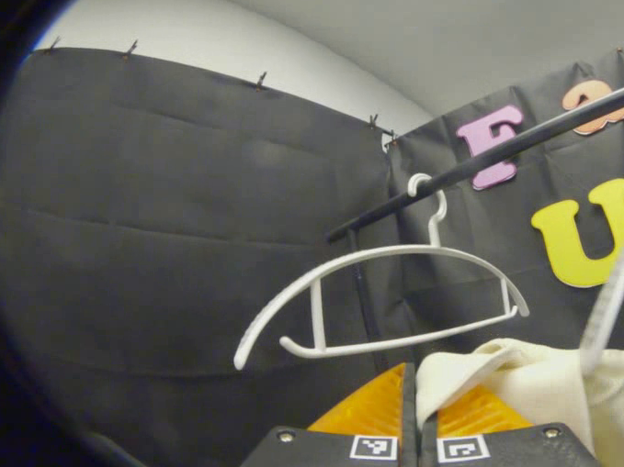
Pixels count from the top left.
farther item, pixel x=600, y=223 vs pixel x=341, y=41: Pixel x=341, y=41
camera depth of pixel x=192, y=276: 66cm
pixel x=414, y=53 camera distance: 187cm
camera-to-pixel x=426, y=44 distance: 175cm
